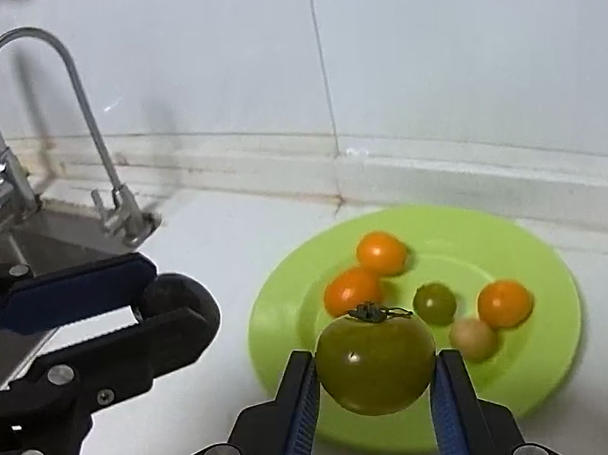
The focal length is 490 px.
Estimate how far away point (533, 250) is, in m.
0.341
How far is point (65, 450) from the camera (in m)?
0.078
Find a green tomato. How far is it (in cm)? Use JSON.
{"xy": [373, 358], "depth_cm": 10.7}
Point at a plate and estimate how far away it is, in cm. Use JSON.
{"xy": [462, 250], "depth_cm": 36.6}
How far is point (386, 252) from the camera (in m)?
0.349
